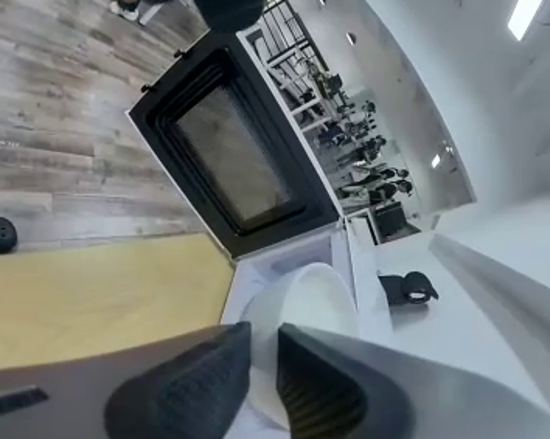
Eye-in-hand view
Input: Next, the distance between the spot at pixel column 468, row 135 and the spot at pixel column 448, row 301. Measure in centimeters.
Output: roughly 251.7 cm
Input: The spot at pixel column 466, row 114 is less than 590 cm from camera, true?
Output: yep
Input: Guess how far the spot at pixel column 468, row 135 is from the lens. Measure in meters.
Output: roughly 2.415 m
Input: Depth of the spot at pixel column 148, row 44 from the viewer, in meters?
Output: roughly 1.602 m
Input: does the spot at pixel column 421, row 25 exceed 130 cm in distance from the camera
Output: yep
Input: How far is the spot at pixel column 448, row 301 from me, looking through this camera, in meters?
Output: roughly 1.095 m
